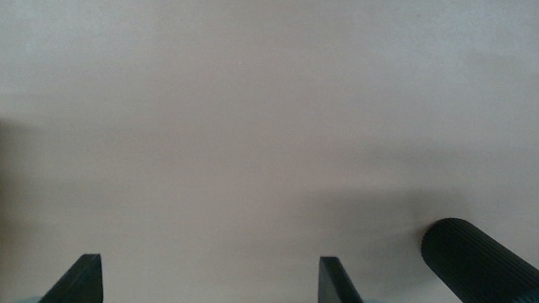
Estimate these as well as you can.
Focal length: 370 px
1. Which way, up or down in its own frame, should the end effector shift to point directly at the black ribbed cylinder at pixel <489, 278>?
down
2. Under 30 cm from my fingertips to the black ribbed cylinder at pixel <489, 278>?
nope
